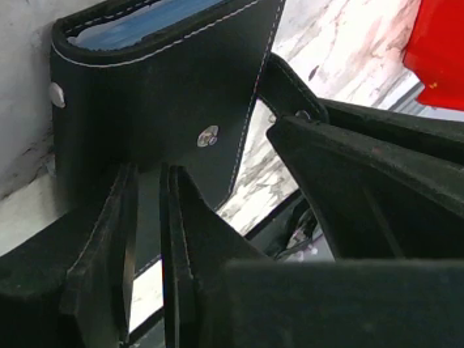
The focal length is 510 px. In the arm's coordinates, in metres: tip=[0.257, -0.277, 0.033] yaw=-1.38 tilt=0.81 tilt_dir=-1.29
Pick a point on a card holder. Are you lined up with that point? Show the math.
Card holder: at (157, 68)
Spot straight below the gripper: (144, 172)
Offset right in the picture: about 0.004 m
Offset up in the picture: about 0.039 m
Picture right, in the arm's axes = (cos(yaw), sin(yaw)) = (cos(-1.38), sin(-1.38)) = (0.190, -0.982)
Picture up, in the arm's axes = (-sin(yaw), cos(yaw)) = (0.982, 0.190)
Move = offset right * picture right + offset up * picture up = 0.004 * (0.190, -0.982) + 0.039 * (0.982, 0.190) = (0.039, 0.003) m
Target = tip + move = (0.257, -0.277) + (0.039, 0.003) = (0.296, -0.274) m
Length of the move = sqrt(0.039^2 + 0.003^2) = 0.039 m
Lined up (within 0.02 m)? 0.039 >= 0.02, so no
